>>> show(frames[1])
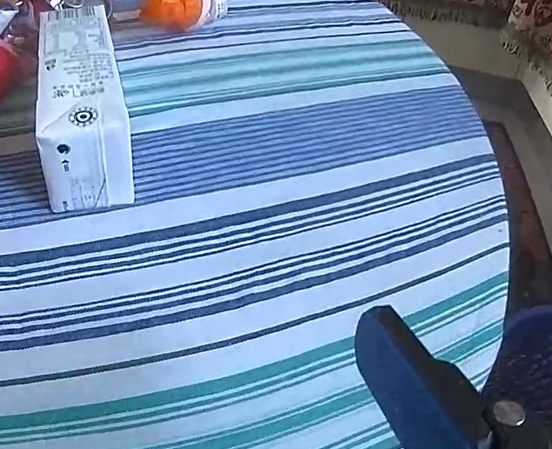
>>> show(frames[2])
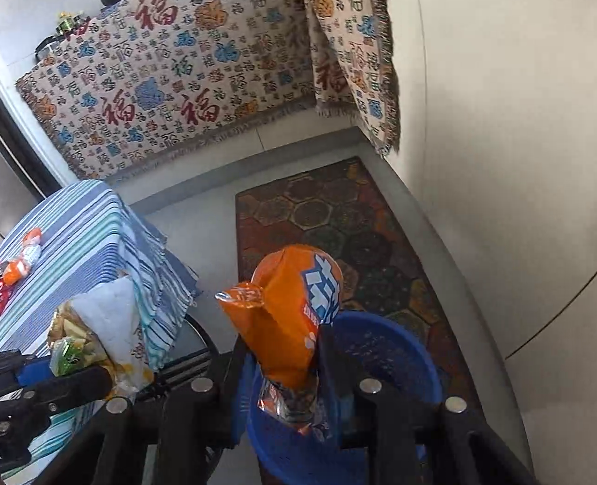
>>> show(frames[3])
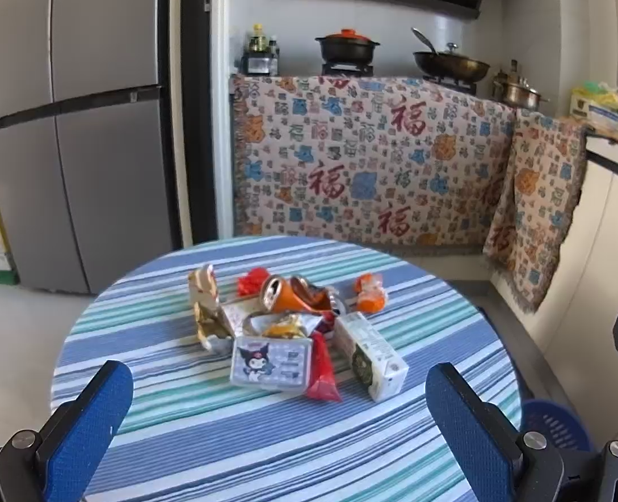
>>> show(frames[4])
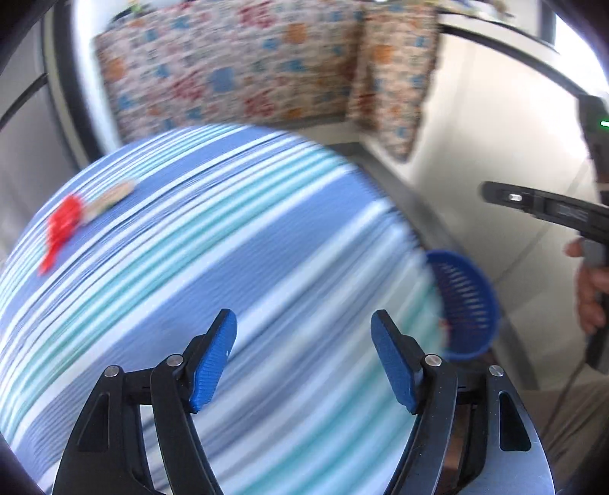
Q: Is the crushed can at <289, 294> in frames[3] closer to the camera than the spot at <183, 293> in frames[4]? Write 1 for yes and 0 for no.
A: 0
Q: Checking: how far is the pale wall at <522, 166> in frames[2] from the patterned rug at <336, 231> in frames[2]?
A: 55.3 cm
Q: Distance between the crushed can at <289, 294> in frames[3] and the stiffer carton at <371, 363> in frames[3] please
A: 12.8 cm
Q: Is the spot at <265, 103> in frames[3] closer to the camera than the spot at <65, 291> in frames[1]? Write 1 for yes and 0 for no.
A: 0
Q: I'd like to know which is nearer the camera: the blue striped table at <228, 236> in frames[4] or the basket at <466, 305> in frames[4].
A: The blue striped table
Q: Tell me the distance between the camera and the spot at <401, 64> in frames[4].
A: 53.8 cm
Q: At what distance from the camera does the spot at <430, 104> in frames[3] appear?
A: 97.3 cm
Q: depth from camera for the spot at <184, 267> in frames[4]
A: 18.2 cm
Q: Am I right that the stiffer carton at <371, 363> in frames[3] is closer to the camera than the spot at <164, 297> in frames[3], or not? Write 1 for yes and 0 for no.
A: 1
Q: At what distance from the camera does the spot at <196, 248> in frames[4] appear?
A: 19.4 cm
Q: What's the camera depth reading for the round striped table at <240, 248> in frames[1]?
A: 21.6 cm
